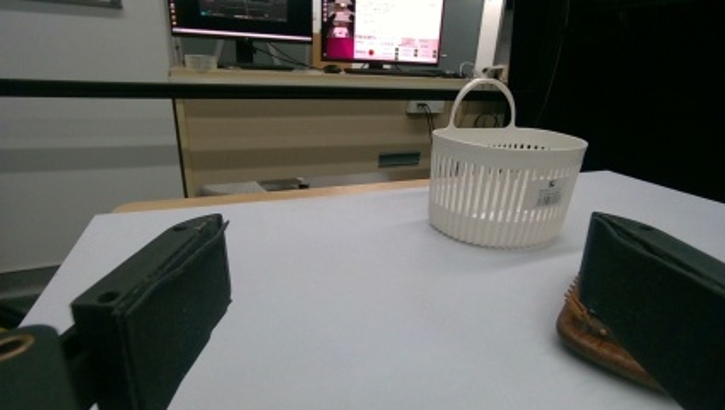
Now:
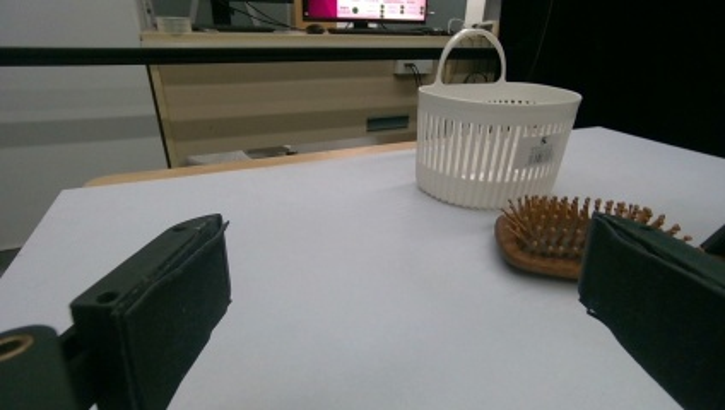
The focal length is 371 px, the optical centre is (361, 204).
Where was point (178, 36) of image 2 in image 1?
[204, 73]
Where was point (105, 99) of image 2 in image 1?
[130, 129]
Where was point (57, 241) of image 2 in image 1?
[90, 263]
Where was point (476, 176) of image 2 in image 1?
[486, 216]
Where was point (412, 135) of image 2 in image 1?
[424, 173]
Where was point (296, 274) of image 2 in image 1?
[313, 303]
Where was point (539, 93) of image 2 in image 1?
[547, 138]
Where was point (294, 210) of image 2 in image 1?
[312, 242]
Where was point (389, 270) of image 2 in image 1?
[401, 303]
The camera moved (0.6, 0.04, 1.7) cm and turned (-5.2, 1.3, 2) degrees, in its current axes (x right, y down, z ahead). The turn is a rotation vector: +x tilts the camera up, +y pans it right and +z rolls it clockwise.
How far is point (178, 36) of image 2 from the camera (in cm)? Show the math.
Match in image 1: (204, 73)
Lens distortion: small
Corrected for the turn = (204, 73) rotated by (5.2, -1.3, -2) degrees = (183, 38)
Shift in x = 183 - 178 = 5 px, too small to triangulate
Depth by eye ≈ 118.5 cm
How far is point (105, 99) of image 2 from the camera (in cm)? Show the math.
Match in image 1: (130, 129)
Lens distortion: small
Corrected for the turn = (130, 129) rotated by (5.2, -1.3, -2) degrees = (110, 100)
Shift in x = 110 - 105 = 5 px, too small to triangulate
Depth by eye ≈ 118.0 cm
